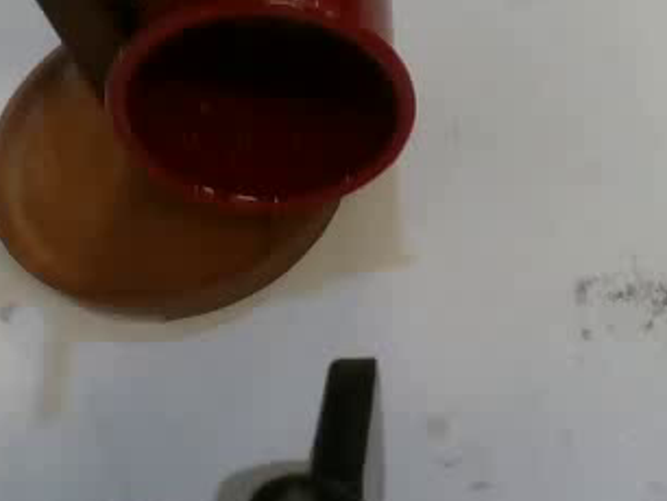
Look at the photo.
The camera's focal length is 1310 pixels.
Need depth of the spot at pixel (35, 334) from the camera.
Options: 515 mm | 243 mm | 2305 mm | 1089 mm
515 mm
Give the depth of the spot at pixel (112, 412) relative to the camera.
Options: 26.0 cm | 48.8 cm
48.8 cm
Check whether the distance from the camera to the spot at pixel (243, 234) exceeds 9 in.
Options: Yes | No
Yes
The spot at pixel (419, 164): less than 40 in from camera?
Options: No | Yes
Yes
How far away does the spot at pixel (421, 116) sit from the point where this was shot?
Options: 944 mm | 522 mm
522 mm
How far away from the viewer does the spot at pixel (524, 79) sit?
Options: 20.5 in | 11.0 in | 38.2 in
20.5 in
